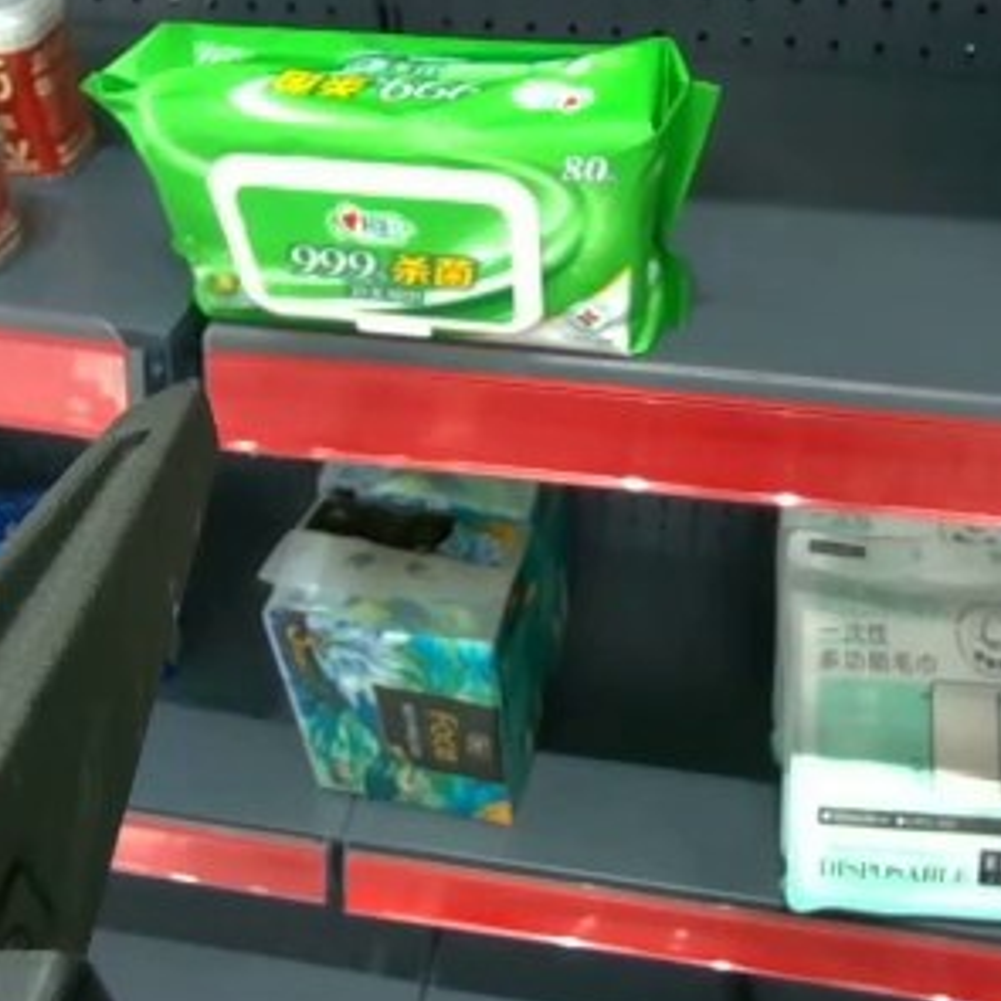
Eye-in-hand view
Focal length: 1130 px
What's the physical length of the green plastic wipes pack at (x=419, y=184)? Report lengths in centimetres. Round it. 18 centimetres
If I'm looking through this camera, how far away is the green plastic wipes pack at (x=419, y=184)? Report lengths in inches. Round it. 14 inches
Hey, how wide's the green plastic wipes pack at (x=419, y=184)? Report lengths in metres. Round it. 0.10 metres
